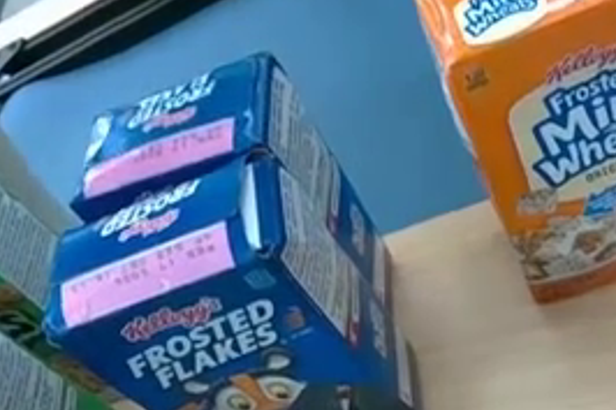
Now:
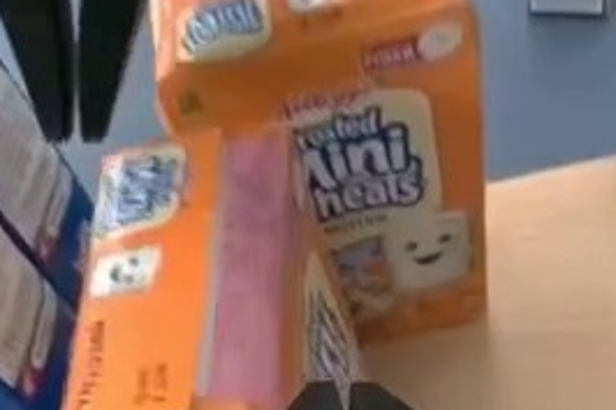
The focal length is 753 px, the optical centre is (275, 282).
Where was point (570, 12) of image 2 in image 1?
out of view
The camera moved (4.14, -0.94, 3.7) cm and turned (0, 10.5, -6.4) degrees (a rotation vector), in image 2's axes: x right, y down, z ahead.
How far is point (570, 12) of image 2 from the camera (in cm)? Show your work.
Same point in image 1: out of view, so can't triangulate
Depth: about 38.0 cm
